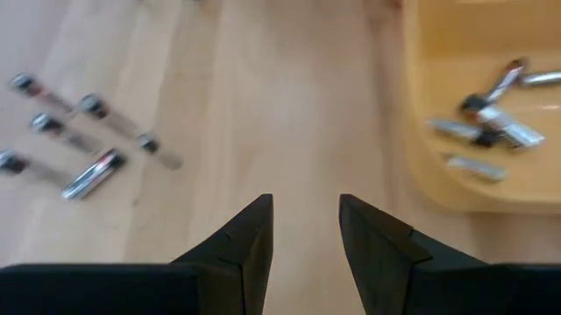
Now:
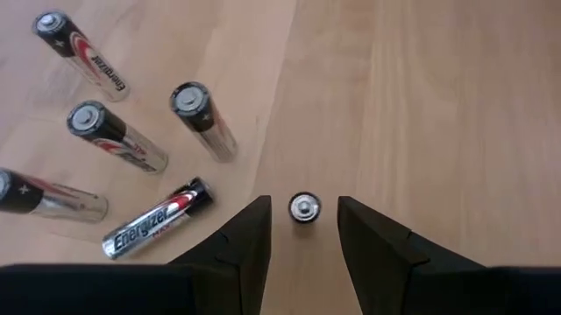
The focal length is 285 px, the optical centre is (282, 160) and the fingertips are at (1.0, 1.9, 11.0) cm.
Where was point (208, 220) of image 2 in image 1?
[123, 173]
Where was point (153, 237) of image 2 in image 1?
[91, 184]
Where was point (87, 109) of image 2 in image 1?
[39, 117]
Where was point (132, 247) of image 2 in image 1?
[80, 191]
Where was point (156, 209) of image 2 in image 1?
[90, 169]
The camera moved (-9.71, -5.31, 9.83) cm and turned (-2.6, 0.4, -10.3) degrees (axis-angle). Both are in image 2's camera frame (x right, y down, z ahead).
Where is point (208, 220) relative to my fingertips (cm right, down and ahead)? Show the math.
Same point in image 1: (123, 173)
Lens distortion: small
Corrected for the turn = (123, 173) rotated by (2.6, -0.4, 10.3) degrees = (122, 131)
Parallax in y = 131 - 220 = -89 px
Pixels from centre = 131 - 160 = -29 px
Depth = (focal length · move down - pixels from centre · move ahead) / parallax = (285 · (-5.31) - (-29) · 9.83) / (-89) = (-1513.35 - (-285.07)) / (-89) = -1228.28 / (-89) = 13.8 cm
Right of the camera = (x - centre x) · depth / focal length = (208 - 282) · 13.8 / 285 = -3.6 cm
Down from the camera = (y - centre y) · depth / focal length = (220 - 160) · 13.8 / 285 = 2.9 cm
From the fingertips = (right, down, depth) - fingertips = (-3.6, 2.9, 13.8) - (1.0, 1.9, 11.0) = (-4.6, 1.0, 2.8) cm
Would the fingertips close on that exact spot? no
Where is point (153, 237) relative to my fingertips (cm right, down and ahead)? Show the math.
Same point in image 1: (91, 184)
Lens distortion: small
Corrected for the turn = (91, 184) rotated by (2.6, -0.4, 10.3) degrees = (88, 136)
Parallax in y = 136 - 237 = -101 px
Pixels from centre = 136 - 160 = -24 px
Depth = (focal length · move down - pixels from centre · move ahead) / parallax = (285 · (-5.31) - (-24) · 9.83) / (-101) = (-1513.35 - (-235.92)) / (-101) = -1277.43 / (-101) = 12.6 cm
Right of the camera = (x - centre x) · depth / focal length = (153 - 282) · 12.6 / 285 = -5.7 cm
Down from the camera = (y - centre y) · depth / focal length = (237 - 160) · 12.6 / 285 = 3.4 cm
From the fingertips = (right, down, depth) - fingertips = (-5.7, 3.4, 12.6) - (1.0, 1.9, 11.0) = (-6.7, 1.5, 1.6) cm
Would the fingertips close on that exact spot? no
